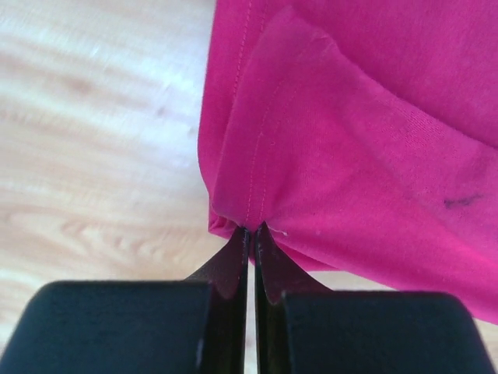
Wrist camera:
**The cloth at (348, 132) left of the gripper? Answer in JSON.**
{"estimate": false}

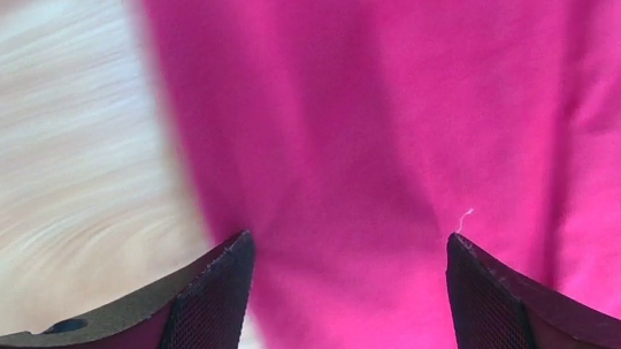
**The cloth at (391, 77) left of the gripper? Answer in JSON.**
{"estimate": false}

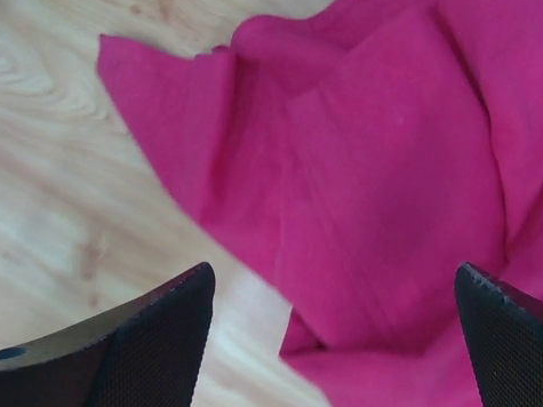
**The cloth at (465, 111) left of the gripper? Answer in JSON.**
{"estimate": false}

